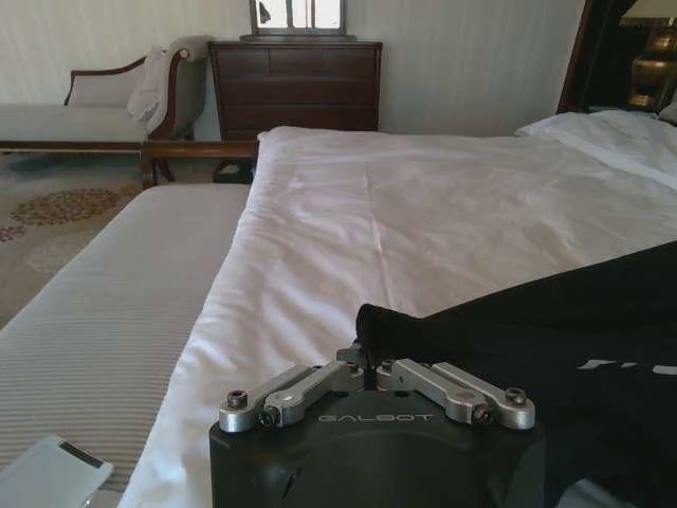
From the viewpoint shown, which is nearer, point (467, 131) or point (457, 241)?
point (457, 241)

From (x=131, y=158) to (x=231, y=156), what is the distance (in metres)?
2.161

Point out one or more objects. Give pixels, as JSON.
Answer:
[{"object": "black fabric", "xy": [571, 350]}]

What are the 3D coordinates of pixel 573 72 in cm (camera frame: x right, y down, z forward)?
(180.5, -144.2, 319.7)

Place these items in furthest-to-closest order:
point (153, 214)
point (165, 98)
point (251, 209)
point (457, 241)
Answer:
point (165, 98) → point (153, 214) → point (251, 209) → point (457, 241)

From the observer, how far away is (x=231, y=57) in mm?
2770

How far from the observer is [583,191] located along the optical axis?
3.433 feet

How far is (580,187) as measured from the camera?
1073 mm

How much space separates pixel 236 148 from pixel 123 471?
49.60 inches

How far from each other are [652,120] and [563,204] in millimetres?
1013

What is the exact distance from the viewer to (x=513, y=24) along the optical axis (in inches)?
124.03

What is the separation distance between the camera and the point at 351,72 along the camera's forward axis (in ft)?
9.317

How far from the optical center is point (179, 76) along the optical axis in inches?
102.49

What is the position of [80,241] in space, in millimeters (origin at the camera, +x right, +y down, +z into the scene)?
(-1328, -88, 2122)

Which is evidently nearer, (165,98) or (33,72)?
(165,98)

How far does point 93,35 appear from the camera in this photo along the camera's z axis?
3089 mm

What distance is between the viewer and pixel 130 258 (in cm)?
111.5

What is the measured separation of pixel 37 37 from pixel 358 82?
7.931 ft
